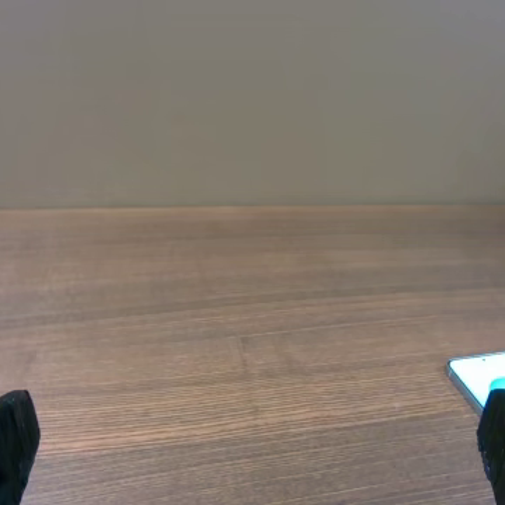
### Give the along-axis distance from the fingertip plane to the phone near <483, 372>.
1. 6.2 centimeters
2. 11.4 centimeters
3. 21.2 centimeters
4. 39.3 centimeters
3

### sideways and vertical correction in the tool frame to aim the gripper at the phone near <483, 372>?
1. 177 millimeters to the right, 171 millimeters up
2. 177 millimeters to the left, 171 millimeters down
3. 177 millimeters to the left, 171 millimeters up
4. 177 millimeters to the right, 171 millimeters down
4

